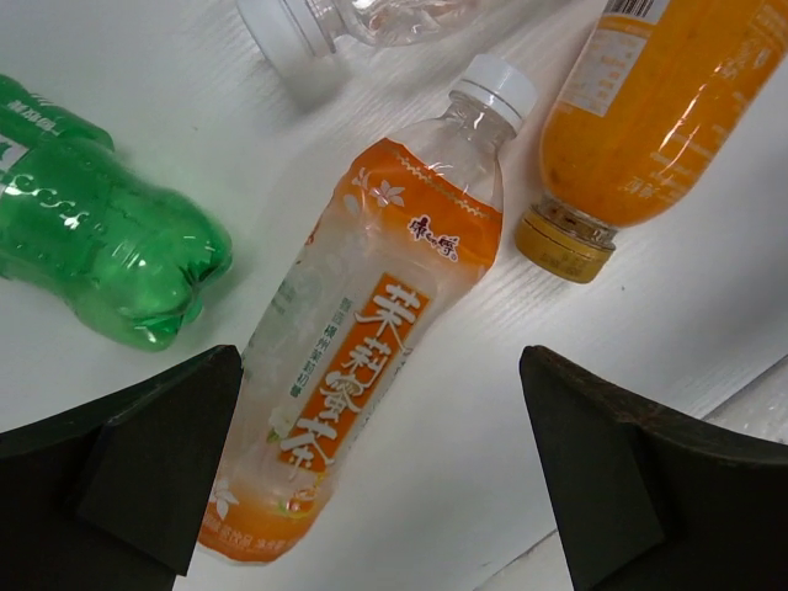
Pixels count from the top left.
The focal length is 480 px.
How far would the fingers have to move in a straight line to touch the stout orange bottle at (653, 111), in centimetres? 12.2
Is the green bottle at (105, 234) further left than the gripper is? Yes.
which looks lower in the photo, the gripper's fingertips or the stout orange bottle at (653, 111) The gripper's fingertips.
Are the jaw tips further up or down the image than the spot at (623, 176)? Down.
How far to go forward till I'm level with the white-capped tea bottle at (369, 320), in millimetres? 23
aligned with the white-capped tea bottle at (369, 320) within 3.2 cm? Yes.
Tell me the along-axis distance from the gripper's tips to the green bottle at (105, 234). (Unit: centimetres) 4.1
